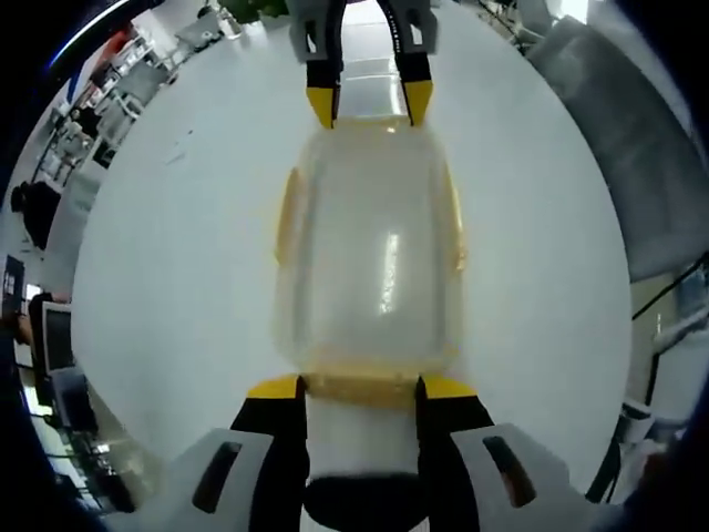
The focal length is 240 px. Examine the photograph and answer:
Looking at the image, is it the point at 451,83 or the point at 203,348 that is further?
the point at 451,83

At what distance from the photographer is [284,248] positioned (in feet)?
0.568

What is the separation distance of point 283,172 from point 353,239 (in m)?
0.103

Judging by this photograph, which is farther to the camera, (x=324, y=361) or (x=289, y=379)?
(x=324, y=361)

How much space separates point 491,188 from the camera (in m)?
0.167

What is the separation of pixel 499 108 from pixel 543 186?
111 mm

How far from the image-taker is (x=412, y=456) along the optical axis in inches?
5.03

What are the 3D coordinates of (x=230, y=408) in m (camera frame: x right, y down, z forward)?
(-0.111, 0.121, 0.152)

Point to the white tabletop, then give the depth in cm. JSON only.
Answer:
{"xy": [166, 277], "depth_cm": 19.3}

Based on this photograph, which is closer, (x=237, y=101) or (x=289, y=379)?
(x=289, y=379)

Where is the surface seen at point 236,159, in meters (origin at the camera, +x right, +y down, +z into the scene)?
(-0.137, -0.119, 0.215)

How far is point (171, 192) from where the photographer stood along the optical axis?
0.744 ft

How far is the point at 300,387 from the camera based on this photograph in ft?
0.304

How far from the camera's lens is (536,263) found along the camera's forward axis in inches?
5.84

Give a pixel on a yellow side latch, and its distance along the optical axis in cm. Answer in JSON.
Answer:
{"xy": [288, 216], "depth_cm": 17.9}

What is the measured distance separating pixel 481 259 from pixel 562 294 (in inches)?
3.28

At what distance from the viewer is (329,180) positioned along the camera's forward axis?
17.6cm

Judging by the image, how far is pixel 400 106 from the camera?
0.200m

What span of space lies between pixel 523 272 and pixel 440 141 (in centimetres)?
13.4

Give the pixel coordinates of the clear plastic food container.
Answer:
(368, 249)
